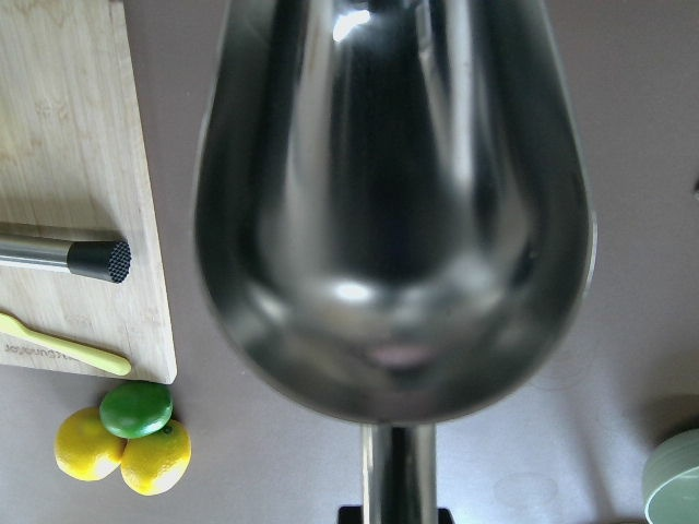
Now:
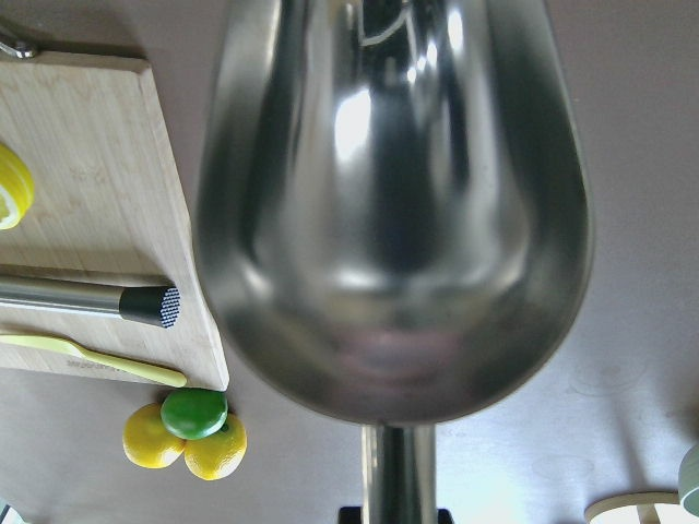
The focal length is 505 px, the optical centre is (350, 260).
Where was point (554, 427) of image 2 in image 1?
[512, 433]
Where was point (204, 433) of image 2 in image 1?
[146, 431]
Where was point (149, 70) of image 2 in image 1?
[121, 3]
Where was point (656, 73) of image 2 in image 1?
[570, 19]
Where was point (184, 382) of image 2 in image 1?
[128, 370]
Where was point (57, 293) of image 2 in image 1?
[5, 244]
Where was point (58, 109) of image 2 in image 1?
[31, 37]
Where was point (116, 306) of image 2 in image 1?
[63, 258]
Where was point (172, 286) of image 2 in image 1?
[123, 242]
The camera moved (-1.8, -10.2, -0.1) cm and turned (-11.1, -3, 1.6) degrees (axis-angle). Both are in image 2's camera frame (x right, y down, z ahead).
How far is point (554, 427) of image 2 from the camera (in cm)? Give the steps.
In image 1: (512, 433)
Lens distortion: small
Corrected for the turn = (512, 433) rotated by (11.1, 3, -1.6) degrees = (537, 327)
Shift in y = 327 - 427 = -100 px
Pixels from centre = 327 - 260 = 67 px
Depth = (focal length * move down - pixels from centre * move ahead) / shift = (505 * (-10.2) - 67 * (-0.1)) / (-100) = (-5151 - (-6.7)) / (-100) = -5144.3 / (-100) = 51.4 cm
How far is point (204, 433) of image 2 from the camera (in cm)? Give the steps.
In image 1: (146, 431)
Lens distortion: small
Corrected for the turn = (146, 431) rotated by (11.1, 3, -1.6) degrees = (188, 330)
Shift in y = 330 - 433 = -103 px
Pixels from centre = 330 - 260 = 70 px
Depth = (focal length * move down - pixels from centre * move ahead) / shift = (505 * (-10.2) - 70 * (-0.1)) / (-103) = (-5151 - (-7)) / (-103) = -5144 / (-103) = 49.9 cm
